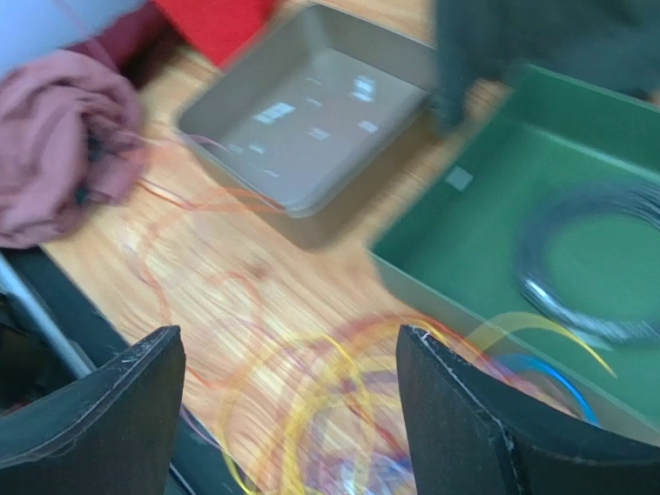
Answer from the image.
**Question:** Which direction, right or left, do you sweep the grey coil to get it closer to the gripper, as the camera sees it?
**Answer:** Left.

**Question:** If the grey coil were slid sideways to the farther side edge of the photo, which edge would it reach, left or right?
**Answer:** Left.

